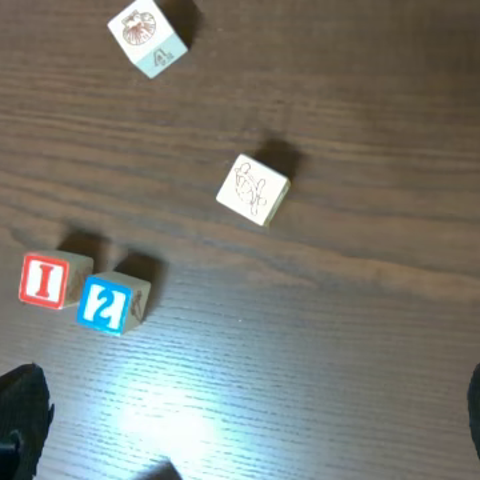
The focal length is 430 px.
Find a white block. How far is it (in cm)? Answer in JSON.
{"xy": [254, 188], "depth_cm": 23.8}
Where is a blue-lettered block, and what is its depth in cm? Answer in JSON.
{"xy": [115, 295], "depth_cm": 25.2}
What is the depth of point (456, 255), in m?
0.25
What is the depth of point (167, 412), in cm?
28.0
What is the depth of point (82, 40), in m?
0.28
